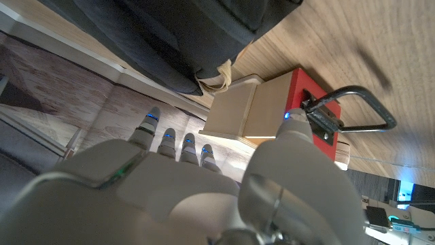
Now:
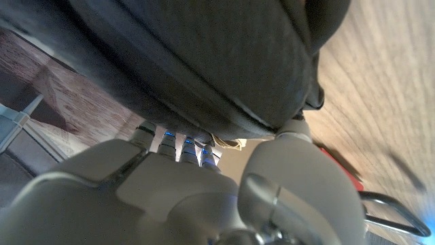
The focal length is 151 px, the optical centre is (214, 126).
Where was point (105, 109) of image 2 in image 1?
[82, 86]
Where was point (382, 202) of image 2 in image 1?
[352, 92]
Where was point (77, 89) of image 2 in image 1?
[46, 67]
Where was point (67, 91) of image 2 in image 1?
[35, 70]
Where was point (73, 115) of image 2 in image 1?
[47, 95]
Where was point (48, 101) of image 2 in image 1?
[15, 83]
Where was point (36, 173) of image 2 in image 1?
[21, 160]
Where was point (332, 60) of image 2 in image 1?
out of view
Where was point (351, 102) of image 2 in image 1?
out of view
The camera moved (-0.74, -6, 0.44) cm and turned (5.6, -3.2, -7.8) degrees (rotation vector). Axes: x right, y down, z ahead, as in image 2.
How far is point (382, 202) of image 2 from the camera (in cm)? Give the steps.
Match in image 1: (352, 92)
Lens distortion: small, but non-square pixels can throw off triangulation
Depth by eye ≈ 13.4 cm
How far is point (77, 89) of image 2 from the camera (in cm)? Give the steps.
Match in image 1: (46, 67)
Lens distortion: small, but non-square pixels can throw off triangulation
Depth by eye ≈ 41.4 cm
